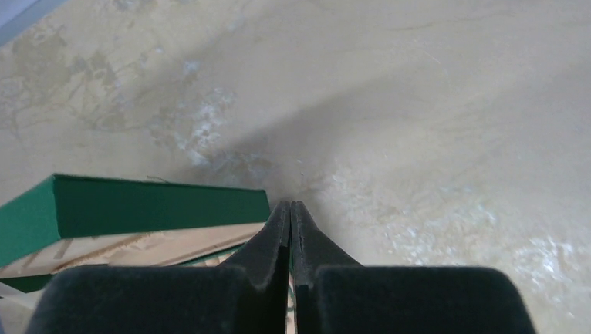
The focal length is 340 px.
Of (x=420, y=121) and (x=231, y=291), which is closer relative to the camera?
(x=231, y=291)

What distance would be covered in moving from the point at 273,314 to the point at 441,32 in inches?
11.05

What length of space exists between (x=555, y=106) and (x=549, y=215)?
3.28 inches

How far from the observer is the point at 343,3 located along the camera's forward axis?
11.54 inches

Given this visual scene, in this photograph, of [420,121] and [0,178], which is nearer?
[420,121]

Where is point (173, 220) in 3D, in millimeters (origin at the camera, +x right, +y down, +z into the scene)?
(-71, 31, 192)

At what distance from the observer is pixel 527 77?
251 millimetres

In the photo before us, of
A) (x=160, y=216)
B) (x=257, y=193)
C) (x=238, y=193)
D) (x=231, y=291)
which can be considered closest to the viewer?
(x=231, y=291)

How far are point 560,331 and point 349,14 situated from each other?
31.4 centimetres

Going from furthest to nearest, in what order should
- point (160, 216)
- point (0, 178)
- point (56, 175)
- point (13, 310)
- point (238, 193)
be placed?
point (13, 310) → point (0, 178) → point (238, 193) → point (160, 216) → point (56, 175)

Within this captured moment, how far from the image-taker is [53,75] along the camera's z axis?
1.462ft

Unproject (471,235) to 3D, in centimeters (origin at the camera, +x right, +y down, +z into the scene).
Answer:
(14.9, 5.8, 28.1)

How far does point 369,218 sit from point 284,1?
0.711 ft

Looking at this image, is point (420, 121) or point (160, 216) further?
point (420, 121)

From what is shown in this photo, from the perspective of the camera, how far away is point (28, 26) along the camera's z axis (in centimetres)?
45.2

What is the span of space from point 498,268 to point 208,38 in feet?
1.136

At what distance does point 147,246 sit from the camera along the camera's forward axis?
320 mm

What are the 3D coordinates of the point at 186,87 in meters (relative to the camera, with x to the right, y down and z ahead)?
(-0.120, -0.087, 0.367)

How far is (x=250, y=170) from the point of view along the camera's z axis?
0.352 metres

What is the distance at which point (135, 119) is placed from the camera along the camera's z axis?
40.2cm

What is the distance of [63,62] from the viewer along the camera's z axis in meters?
0.434

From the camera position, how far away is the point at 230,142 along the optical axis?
356mm

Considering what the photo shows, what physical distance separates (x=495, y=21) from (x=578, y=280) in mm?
210
